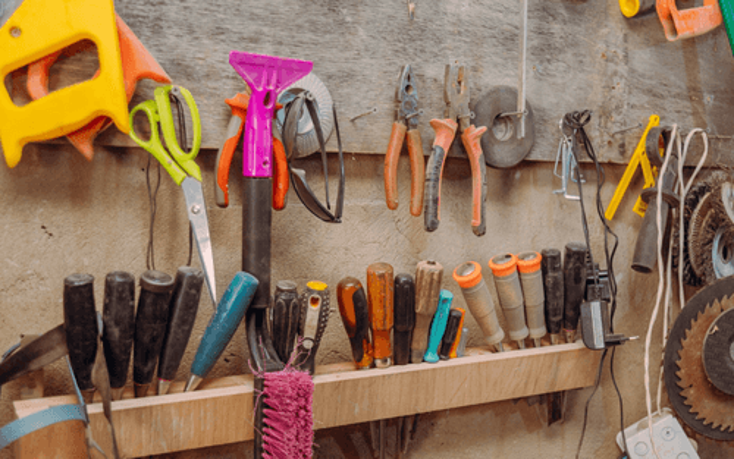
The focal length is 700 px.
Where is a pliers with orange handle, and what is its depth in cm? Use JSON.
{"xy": [444, 145], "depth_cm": 76.8}
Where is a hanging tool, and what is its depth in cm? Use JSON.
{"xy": [181, 166], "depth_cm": 67.3}
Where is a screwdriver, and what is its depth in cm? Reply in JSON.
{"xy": [118, 327], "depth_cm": 61.7}
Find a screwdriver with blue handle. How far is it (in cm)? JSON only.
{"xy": [222, 326], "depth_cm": 65.2}
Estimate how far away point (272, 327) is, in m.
0.680
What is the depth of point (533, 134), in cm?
85.8
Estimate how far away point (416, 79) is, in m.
0.805
